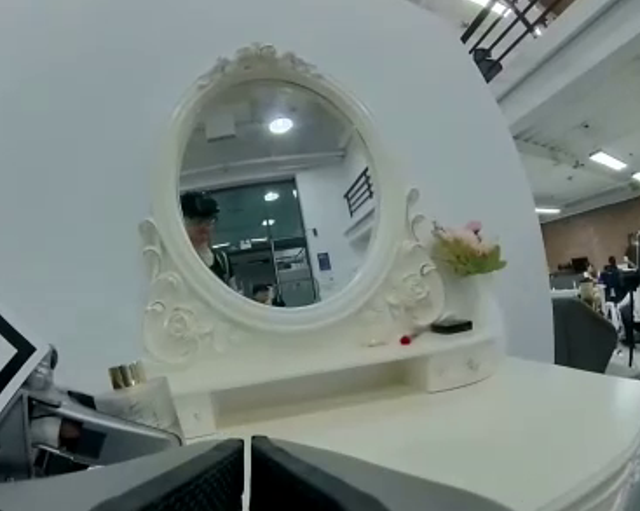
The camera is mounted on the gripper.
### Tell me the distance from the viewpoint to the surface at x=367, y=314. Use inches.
The depth of the surface at x=367, y=314 is 21.5 inches.

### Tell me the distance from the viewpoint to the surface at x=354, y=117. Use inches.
The depth of the surface at x=354, y=117 is 25.4 inches.

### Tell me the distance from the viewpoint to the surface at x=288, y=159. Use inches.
The depth of the surface at x=288, y=159 is 24.8 inches.

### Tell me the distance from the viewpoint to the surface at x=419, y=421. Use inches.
The depth of the surface at x=419, y=421 is 13.7 inches.

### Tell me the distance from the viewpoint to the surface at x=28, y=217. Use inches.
The depth of the surface at x=28, y=217 is 16.6 inches.

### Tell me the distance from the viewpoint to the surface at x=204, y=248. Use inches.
The depth of the surface at x=204, y=248 is 20.1 inches.

